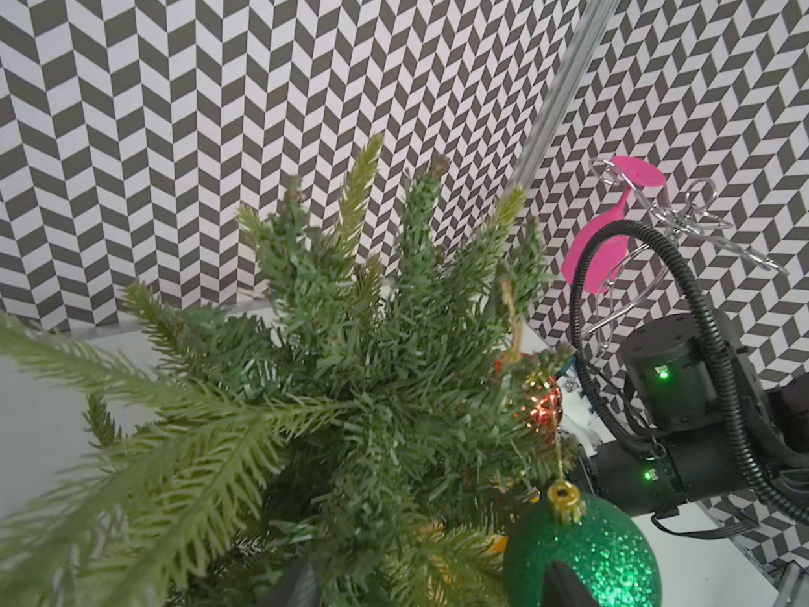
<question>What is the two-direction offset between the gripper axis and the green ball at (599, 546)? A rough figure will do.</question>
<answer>71 mm to the right, then 48 mm down</answer>
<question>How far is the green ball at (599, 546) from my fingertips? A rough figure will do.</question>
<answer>96 mm</answer>
